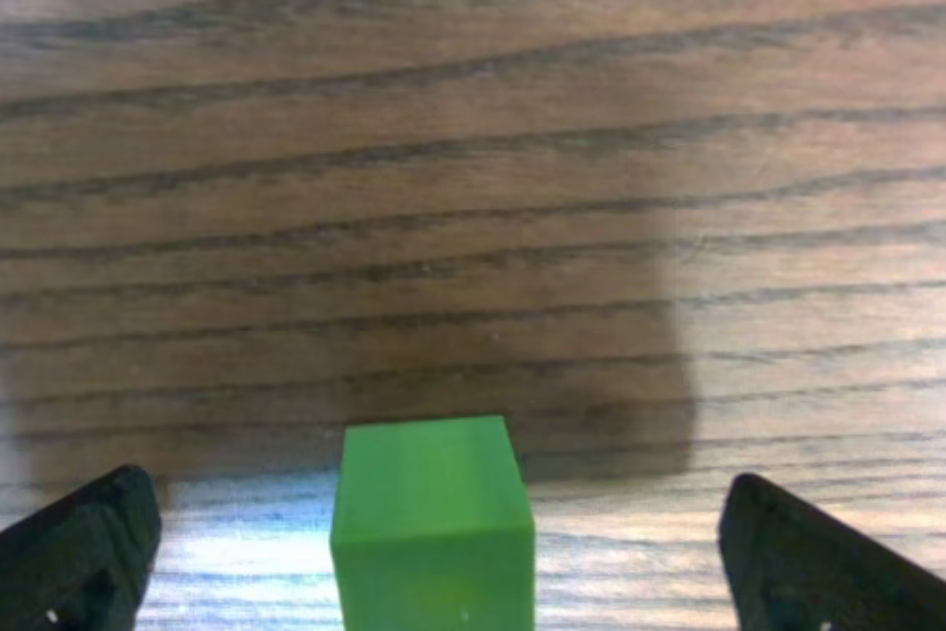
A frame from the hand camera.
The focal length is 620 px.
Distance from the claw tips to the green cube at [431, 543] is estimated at 2.3 centimeters.
